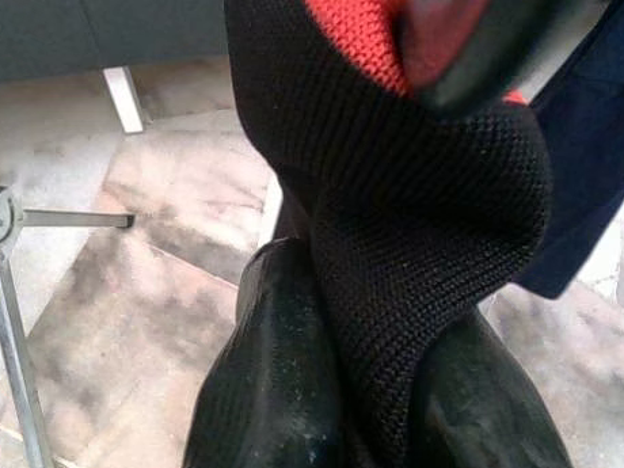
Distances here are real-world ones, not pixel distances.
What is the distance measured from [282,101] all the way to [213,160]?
989mm

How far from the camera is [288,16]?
61 millimetres

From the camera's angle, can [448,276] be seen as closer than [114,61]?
Yes

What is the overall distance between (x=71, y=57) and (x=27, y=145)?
0.974 feet

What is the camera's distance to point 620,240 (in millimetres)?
922

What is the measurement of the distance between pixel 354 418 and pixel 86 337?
0.841m

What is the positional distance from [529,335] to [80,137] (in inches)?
34.79

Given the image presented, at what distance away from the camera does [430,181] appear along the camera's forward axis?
5.9cm

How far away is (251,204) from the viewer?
96.5cm

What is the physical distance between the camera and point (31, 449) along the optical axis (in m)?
0.645

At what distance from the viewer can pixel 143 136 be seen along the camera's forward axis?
3.513 feet

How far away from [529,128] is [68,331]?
872 millimetres

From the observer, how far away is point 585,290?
865 mm

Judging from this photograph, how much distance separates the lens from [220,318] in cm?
83.4

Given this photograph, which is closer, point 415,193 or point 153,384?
point 415,193

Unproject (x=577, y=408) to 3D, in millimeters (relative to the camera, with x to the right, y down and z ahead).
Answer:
(370, 244, 762)

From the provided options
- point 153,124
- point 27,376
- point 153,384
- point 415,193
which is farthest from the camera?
point 153,124

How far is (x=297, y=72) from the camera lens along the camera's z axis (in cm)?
6.1

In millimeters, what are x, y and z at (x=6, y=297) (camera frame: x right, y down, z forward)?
(-339, 71, 604)

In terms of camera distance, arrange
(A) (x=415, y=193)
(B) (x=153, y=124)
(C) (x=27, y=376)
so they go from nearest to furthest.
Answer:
1. (A) (x=415, y=193)
2. (C) (x=27, y=376)
3. (B) (x=153, y=124)

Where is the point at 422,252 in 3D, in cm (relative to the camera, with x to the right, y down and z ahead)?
(1.2, 0.2, 6.1)

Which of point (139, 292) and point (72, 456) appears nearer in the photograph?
point (72, 456)

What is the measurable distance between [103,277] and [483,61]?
0.898 m
